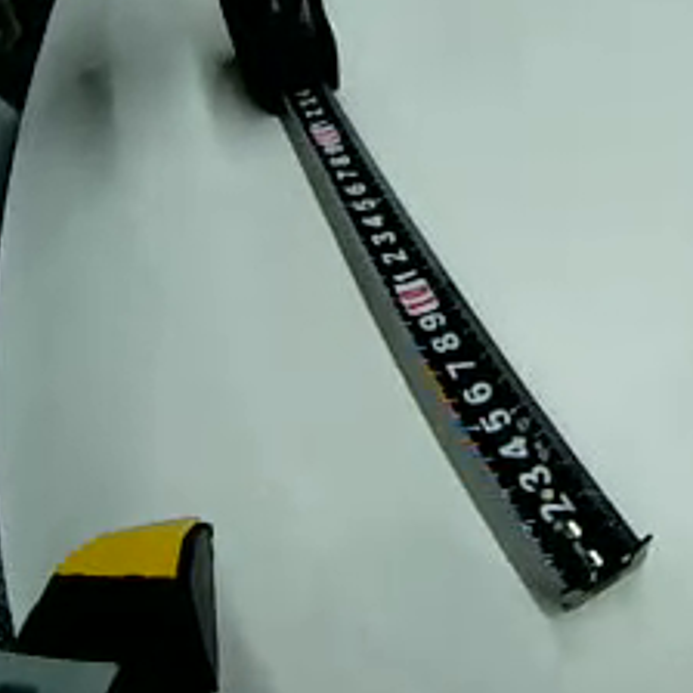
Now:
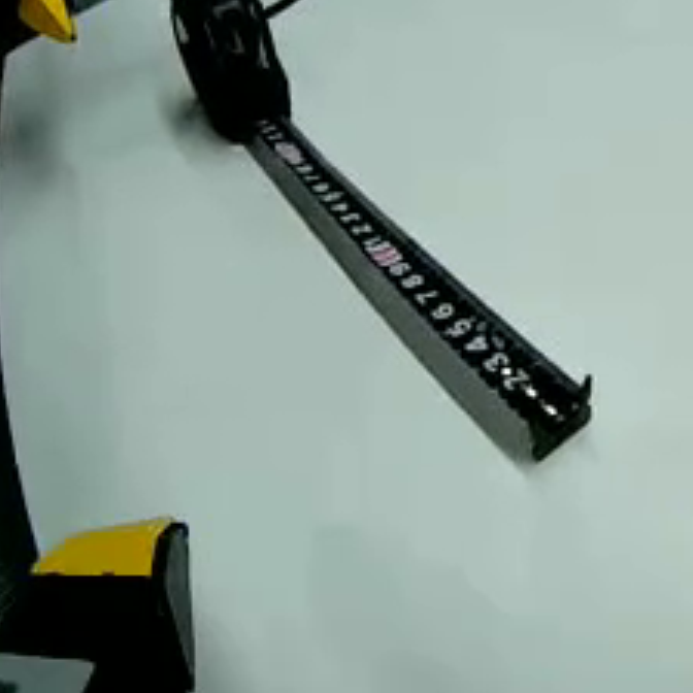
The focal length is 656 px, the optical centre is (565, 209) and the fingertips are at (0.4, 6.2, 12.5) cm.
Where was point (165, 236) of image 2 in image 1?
[188, 216]
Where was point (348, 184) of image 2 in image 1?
[379, 176]
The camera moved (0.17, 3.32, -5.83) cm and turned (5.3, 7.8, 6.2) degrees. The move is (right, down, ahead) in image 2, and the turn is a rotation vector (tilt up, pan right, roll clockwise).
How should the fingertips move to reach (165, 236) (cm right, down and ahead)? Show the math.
Same point in image 1: (188, 216)
Lens distortion: too large to triangulate
Depth ≈ 27.0 cm
Right of the camera ≈ -19.0 cm
Down from the camera ≈ 1.3 cm
From the fingertips = (right, down, depth) - fingertips = (-19.0, 1.3, 27.0) - (0.4, 6.2, 12.5) = (-19.4, -4.9, 14.5) cm
Between the fingers? no
